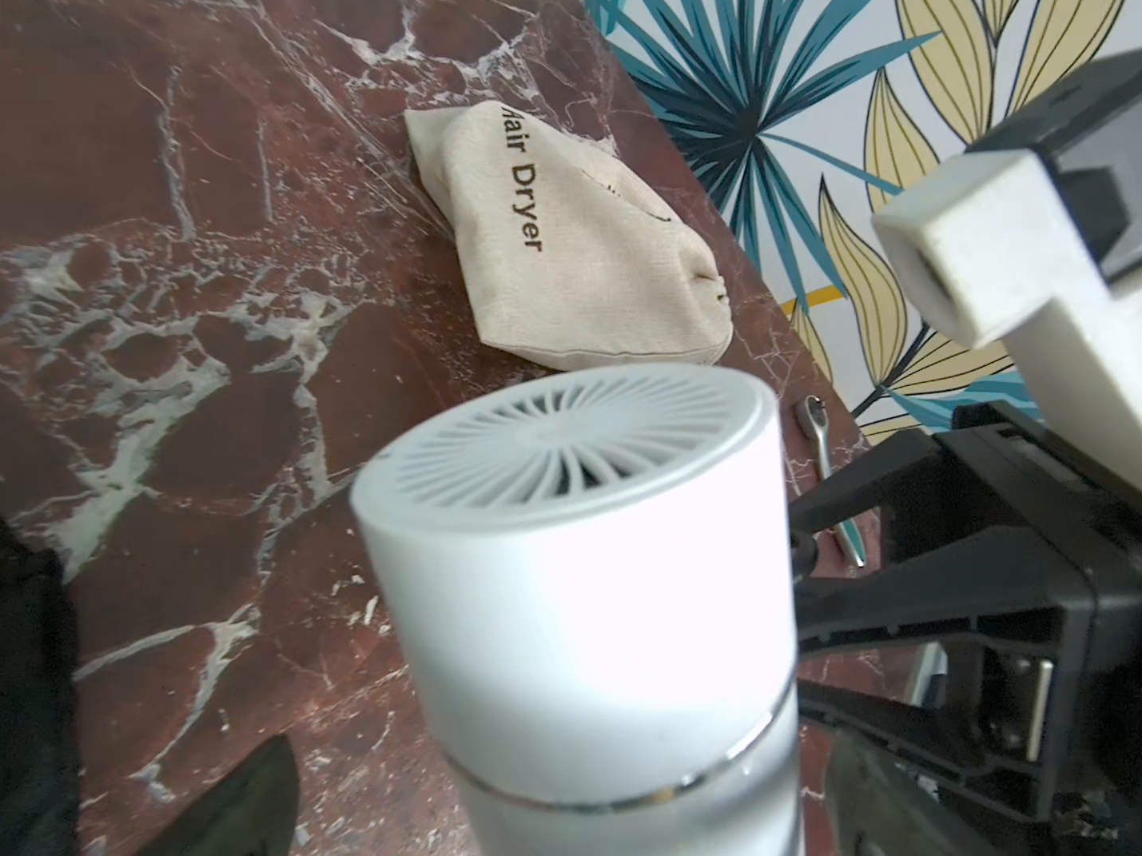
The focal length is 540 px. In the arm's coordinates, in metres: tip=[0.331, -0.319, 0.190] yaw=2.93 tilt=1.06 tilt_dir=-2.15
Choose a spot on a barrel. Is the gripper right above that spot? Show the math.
Barrel: pixel (584, 594)
Going straight down, the gripper lands at: (561, 753)
Error right in the picture ≈ -0.023 m (as if seen from straight overhead; perspective puts the point's pixel right of the landing spot)
Error up in the picture ≈ 0.016 m
Picture right, in the arm's axes = (cos(yaw), sin(yaw)) = (cos(2.93), sin(2.93)) = (-0.978, 0.210)
Picture up, in the arm's axes = (-sin(yaw), cos(yaw)) = (-0.210, -0.978)
Move = error right × picture right + error up × picture up = -0.023 × (-0.978, 0.210) + 0.016 × (-0.210, -0.978) = (0.019, -0.020) m
Goal = tip + move = (0.331, -0.319) + (0.019, -0.020) = (0.350, -0.339) m
Distance to move = √(0.019² + (-0.020)²) = 0.028 m
Lined up (within 0.02 m)? 0.028 ≥ 0.02, so no
